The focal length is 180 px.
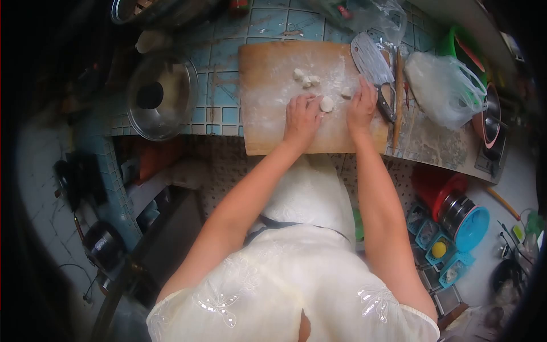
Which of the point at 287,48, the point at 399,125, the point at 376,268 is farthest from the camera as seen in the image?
the point at 399,125

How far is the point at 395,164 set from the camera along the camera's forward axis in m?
1.302

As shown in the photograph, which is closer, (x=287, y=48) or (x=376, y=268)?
(x=376, y=268)

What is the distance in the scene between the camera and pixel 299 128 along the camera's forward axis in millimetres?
354

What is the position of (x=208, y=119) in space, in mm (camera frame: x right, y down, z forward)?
(-211, -161, 442)

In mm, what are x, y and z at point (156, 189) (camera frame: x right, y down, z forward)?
(-834, 84, 930)

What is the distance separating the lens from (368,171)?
0.326 meters

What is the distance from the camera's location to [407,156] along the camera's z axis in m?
0.479

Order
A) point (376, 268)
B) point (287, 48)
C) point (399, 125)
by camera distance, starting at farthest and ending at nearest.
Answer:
point (399, 125) → point (287, 48) → point (376, 268)

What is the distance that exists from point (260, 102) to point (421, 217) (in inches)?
73.96

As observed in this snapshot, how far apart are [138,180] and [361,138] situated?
1072 mm

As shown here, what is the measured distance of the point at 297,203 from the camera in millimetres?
424

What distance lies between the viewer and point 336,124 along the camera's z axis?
0.424 meters

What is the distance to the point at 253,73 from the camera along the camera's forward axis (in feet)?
1.206

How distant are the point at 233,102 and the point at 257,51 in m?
0.149

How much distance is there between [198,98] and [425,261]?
6.224 feet

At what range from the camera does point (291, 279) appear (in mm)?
183

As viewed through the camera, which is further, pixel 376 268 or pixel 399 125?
pixel 399 125

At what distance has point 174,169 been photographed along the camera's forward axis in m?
1.052

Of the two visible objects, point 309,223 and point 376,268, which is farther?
point 309,223

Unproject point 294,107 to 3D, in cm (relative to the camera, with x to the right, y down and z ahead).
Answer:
(2.4, -15.0, 35.9)

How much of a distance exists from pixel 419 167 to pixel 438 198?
0.351 m

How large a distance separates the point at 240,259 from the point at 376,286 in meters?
0.182
